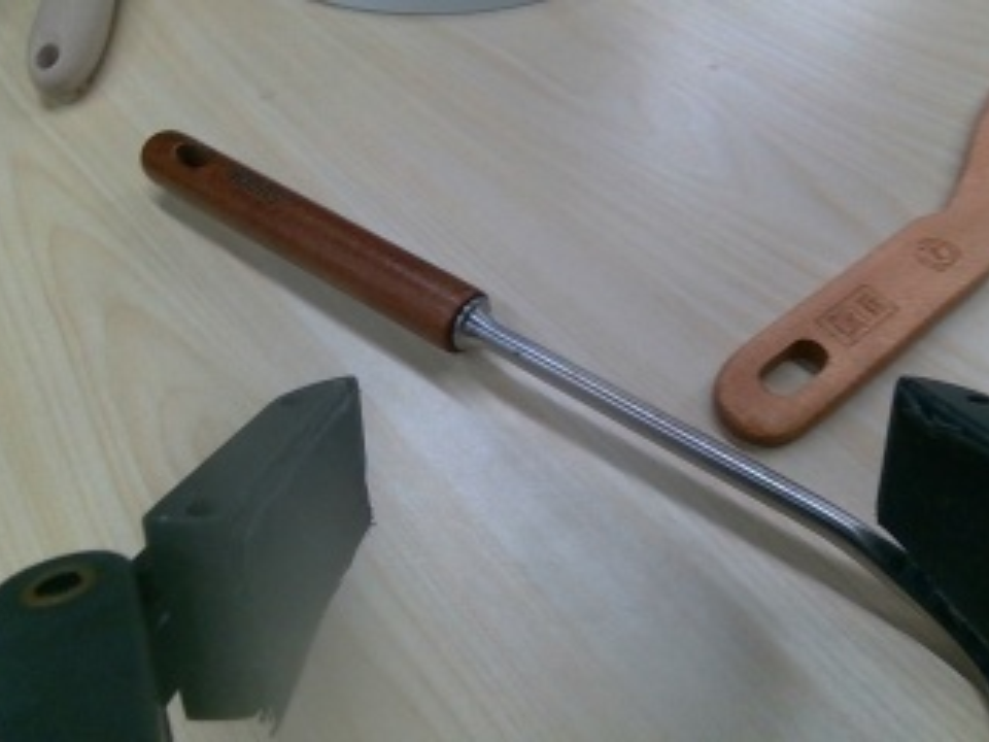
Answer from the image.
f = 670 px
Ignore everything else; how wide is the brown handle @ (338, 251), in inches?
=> 0.7 inches
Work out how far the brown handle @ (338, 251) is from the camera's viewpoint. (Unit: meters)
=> 0.172 meters
